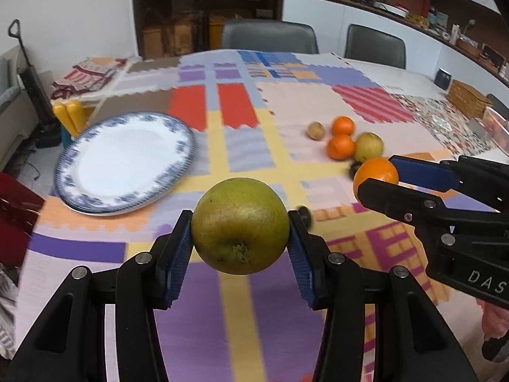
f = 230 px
Would pushing the big green fruit located at (241, 220) to the left, as seen from the camera, move it toward the small orange located at (378, 167)? No
Suppose the lens faces north horizontally: is the small orange located at (378, 167) more to the east or west of the image centre? East
